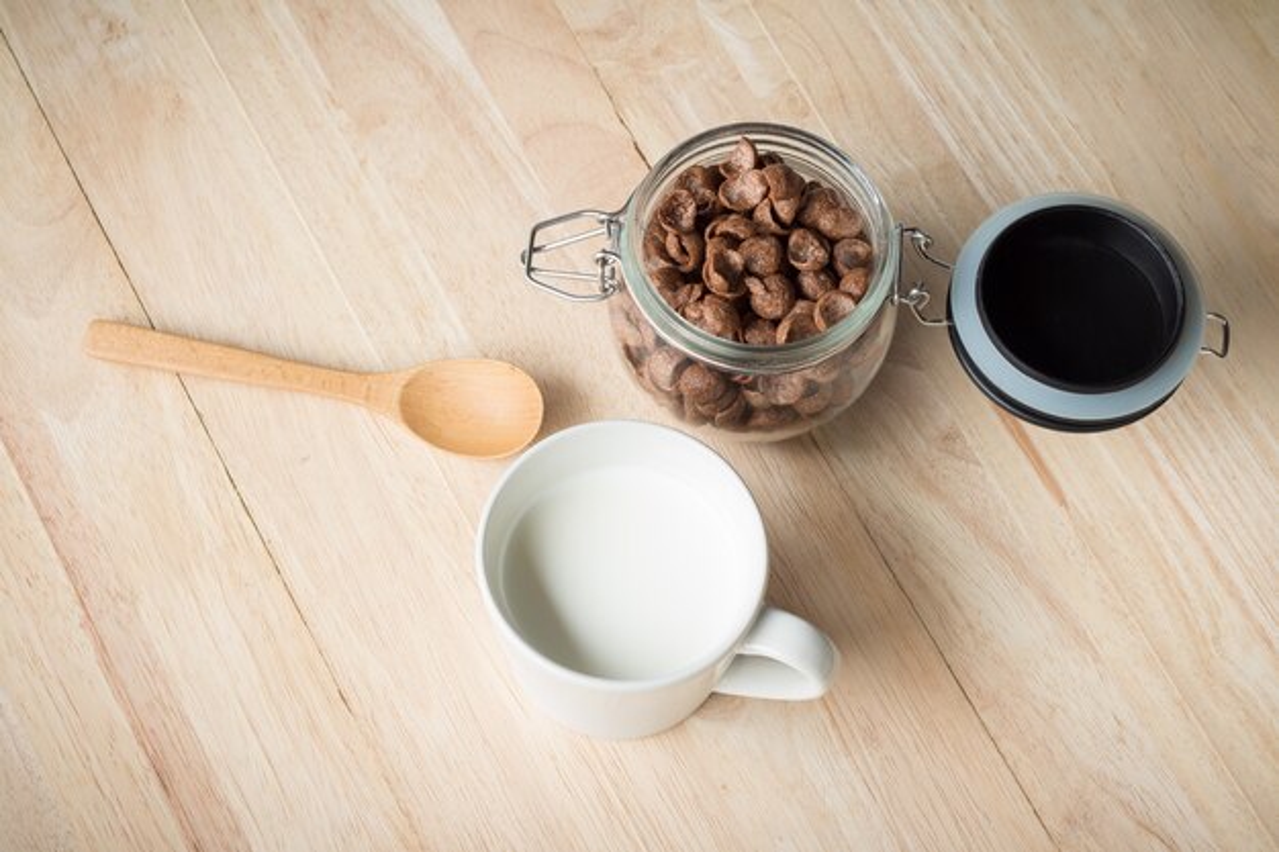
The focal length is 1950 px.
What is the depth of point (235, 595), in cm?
71.0
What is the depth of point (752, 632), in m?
0.635
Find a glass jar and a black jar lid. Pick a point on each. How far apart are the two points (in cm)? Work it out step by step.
Glass jar: pixel (1002, 313), depth ≈ 65.9 cm
Black jar lid: pixel (1075, 311), depth ≈ 66.2 cm
Offset across the image ≈ 2.6 cm
Depth offset = 66.2 - 65.9 = 0.3 cm
Straight-line distance = √(offset across the image² + depth offset²) = √(2.6² + 0.3²) = 2.6 cm
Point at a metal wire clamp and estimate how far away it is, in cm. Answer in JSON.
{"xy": [601, 256], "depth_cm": 68.2}
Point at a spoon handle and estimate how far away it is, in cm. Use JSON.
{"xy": [219, 362], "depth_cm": 71.6}
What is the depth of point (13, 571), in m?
0.712
